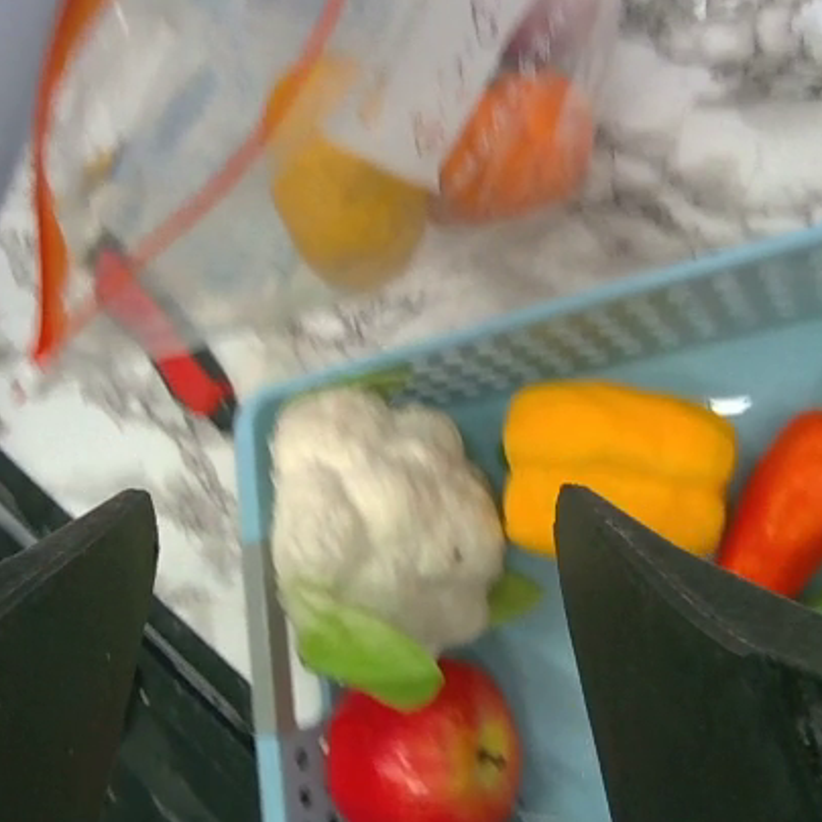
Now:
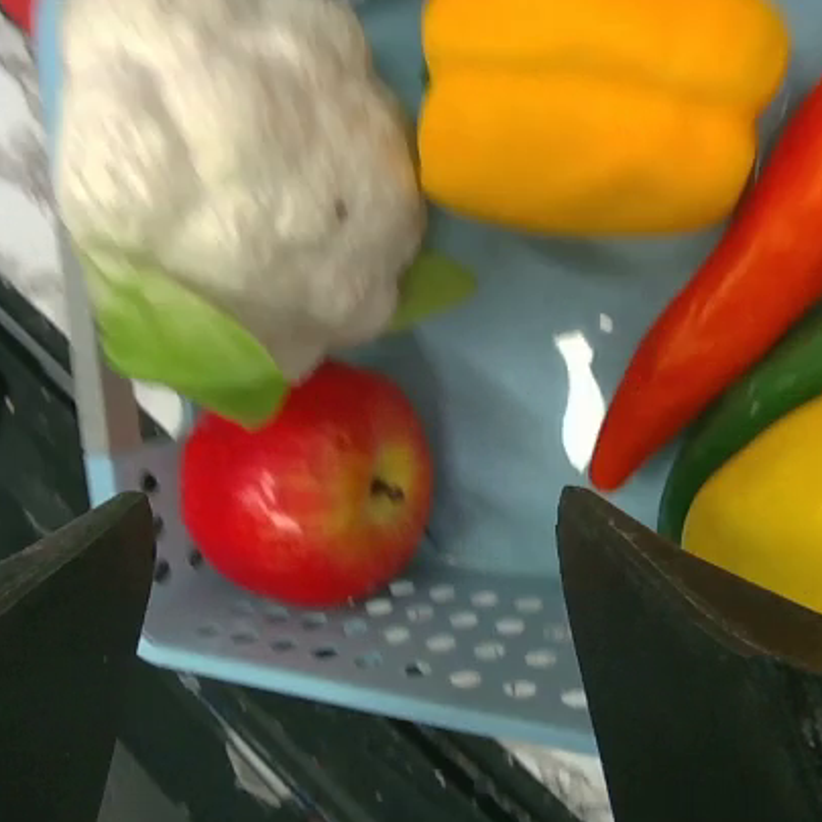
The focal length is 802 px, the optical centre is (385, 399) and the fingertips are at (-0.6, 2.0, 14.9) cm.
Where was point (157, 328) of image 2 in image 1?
[349, 641]
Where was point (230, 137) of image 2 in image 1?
[391, 514]
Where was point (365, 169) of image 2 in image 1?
[471, 527]
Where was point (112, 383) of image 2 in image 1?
[280, 679]
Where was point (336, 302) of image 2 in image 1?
[454, 616]
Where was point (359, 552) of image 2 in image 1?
[473, 810]
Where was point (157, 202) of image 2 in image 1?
[346, 558]
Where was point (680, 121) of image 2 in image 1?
[673, 497]
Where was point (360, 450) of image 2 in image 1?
[469, 726]
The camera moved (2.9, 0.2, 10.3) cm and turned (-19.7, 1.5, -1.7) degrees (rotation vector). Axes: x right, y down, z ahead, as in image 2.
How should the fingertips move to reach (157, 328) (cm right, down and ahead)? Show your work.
In image 1: (349, 641)
Lens distortion: small
With the camera's turn undone = (349, 641) rotated by (19.7, -1.5, 1.7) degrees = (327, 357)
Shift in x = 327 - 157 = 170 px
Pixels from centre = 327 - 385 = -58 px
Depth = (focal length * move right - pixels from centre * move ahead) / shift = (802 * 2.9 - (-58) * 10.3) / 170 = (2325.8 - (-597.4)) / 170 = 2923.2 / 170 = 17.2 cm
Right of the camera = (x - centre x) * depth / focal length = (157 - 385) * 17.2 / 802 = -4.9 cm
Down from the camera = (y - centre y) * depth / focal length = (328 - 399) * 17.2 / 802 = -1.5 cm
From the fingertips = (right, down, depth) - fingertips = (-4.9, -1.5, 17.2) - (-0.6, 2.0, 14.9) = (-4.3, -3.5, 2.3) cm
Between the fingers? no
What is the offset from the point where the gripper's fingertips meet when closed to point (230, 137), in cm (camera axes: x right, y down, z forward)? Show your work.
In image 1: (391, 514)
Lens distortion: small
With the camera's turn undone = (391, 514) rotated by (19.7, -1.5, 1.7) degrees = (370, 235)
Shift in x = 370 - 230 = 140 px
Pixels from centre = 370 - 385 = -15 px
Depth = (focal length * move right - pixels from centre * move ahead) / shift = (802 * 2.9 - (-15) * 10.3) / 140 = (2325.8 - (-154.5)) / 140 = 2480.3 / 140 = 17.7 cm
Right of the camera = (x - centre x) * depth / focal length = (230 - 385) * 17.7 / 802 = -3.4 cm
Down from the camera = (y - centre y) * depth / focal length = (137 - 399) * 17.7 / 802 = -5.8 cm
From the fingertips = (right, down, depth) - fingertips = (-3.4, -5.8, 17.7) - (-0.6, 2.0, 14.9) = (-2.8, -7.8, 2.8) cm
Between the fingers? no
